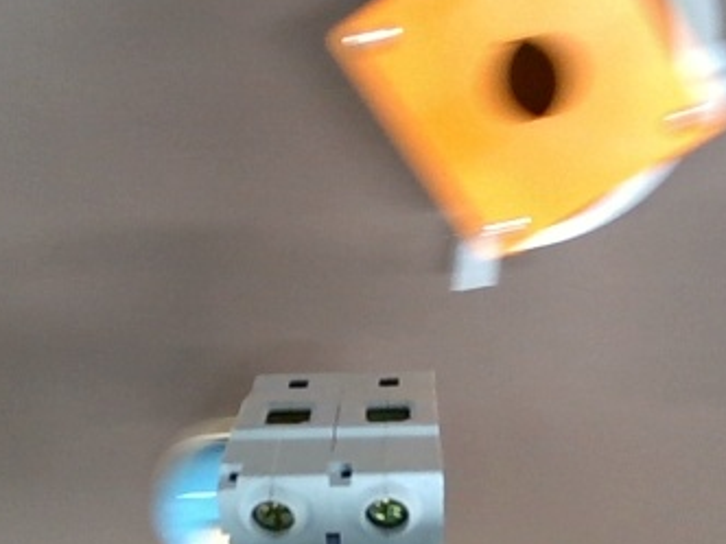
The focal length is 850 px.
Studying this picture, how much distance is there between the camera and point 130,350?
0.338 metres

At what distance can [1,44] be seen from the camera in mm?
296

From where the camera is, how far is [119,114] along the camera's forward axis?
0.989 feet

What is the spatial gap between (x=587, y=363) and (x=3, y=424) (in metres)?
0.241

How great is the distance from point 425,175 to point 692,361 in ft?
0.410

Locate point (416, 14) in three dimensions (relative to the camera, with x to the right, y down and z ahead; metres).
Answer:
(0.014, -0.067, 0.221)

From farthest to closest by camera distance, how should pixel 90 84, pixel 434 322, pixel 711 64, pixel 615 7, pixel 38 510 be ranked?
pixel 38 510 → pixel 434 322 → pixel 90 84 → pixel 711 64 → pixel 615 7

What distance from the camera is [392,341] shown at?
1.068 feet

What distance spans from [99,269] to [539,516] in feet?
0.669

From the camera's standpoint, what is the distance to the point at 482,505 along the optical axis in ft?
1.150

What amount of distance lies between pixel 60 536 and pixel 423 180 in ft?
0.757

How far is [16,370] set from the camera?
0.346 metres

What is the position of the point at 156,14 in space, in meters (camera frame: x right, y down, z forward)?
(-0.068, -0.086, 0.287)

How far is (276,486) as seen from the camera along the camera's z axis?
0.134 metres

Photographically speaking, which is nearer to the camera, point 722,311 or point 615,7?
point 615,7

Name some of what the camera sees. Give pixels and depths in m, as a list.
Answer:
- breaker [337,525]: 0.136 m

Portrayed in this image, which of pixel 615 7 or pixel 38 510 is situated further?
pixel 38 510

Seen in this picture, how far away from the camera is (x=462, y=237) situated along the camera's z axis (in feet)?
1.005
